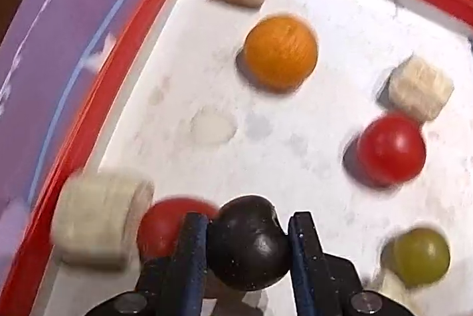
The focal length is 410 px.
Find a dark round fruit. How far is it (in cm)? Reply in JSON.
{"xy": [252, 250], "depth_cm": 10.6}
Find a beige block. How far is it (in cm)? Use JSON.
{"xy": [421, 88], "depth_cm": 18.8}
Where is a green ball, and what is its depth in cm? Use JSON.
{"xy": [418, 255], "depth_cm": 15.0}
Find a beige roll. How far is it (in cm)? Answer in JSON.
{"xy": [99, 221], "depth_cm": 12.4}
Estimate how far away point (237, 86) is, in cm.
19.4
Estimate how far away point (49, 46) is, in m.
0.19
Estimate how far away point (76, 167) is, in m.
0.14
